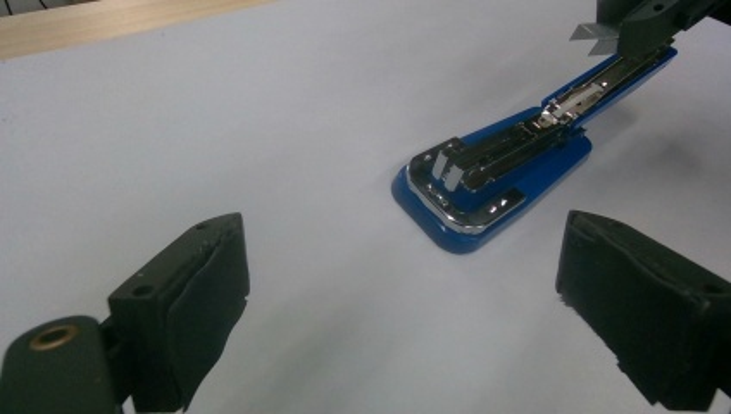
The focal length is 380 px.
Are the camera and the spot at <237, 33> separated by more than 150 millimeters? (yes/no) Yes
How distant is the spot at <237, 33> from the spot at <261, 233>? Roughly is fine. They're about 182 millimeters apart.
What depth does the camera see the spot at <587, 75> at? Roughly is fine. Its depth is about 238 millimeters.
How far from the camera would you say the spot at <699, 114> is? Roughly is fine. That's 295 millimeters.
Which object, the spot at <197, 66> or the spot at <378, 166>, has more distance to the camera? The spot at <197, 66> is further.
